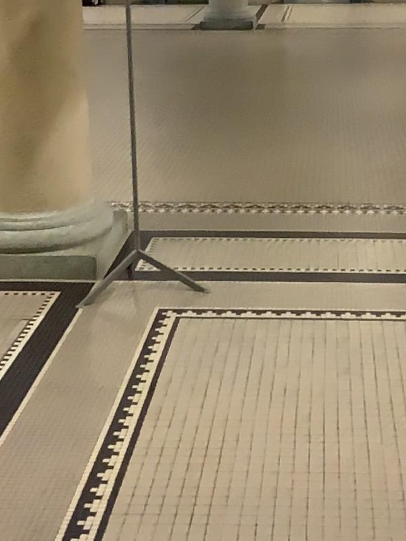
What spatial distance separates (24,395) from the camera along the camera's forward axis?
3566 millimetres

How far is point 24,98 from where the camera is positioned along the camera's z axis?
15.0 feet

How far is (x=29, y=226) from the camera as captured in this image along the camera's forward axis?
4738 millimetres

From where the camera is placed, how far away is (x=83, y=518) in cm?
289

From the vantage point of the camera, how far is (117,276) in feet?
14.8

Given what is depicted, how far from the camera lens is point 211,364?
374 centimetres

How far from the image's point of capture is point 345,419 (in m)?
3.34

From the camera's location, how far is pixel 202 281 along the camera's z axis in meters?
4.45

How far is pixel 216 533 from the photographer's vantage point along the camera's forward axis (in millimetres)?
2797
